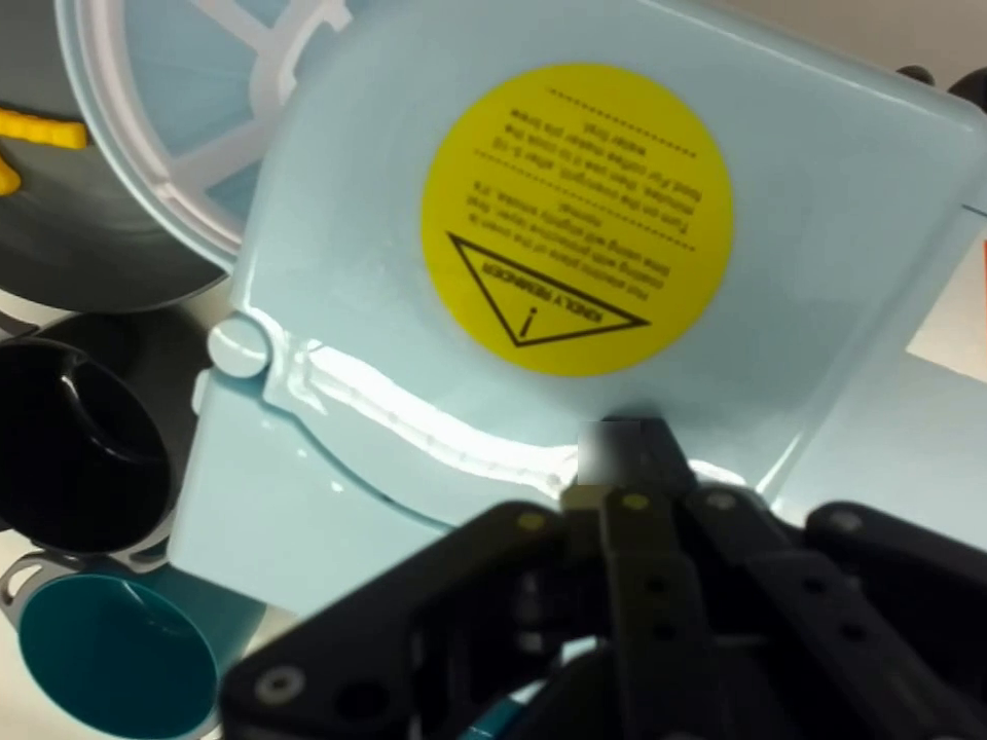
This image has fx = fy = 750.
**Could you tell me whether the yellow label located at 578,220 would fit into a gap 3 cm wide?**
Nope

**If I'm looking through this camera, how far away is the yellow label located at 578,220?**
Estimated at 156 mm.

